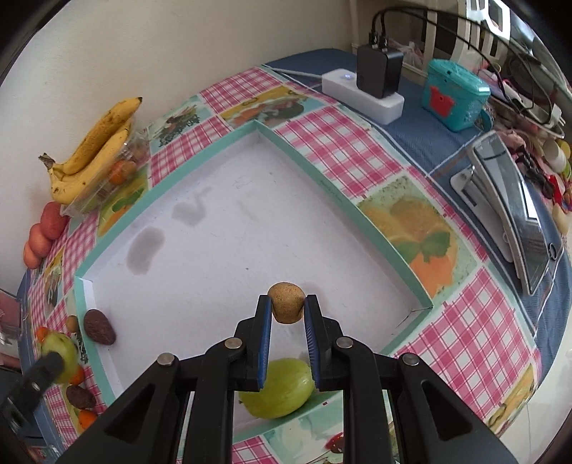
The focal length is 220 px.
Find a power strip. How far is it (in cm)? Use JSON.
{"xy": [381, 108], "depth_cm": 20.3}
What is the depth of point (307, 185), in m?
0.19
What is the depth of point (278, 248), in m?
0.17
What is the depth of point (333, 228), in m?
0.17
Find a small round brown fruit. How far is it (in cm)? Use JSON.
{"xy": [286, 303], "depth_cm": 11.9}
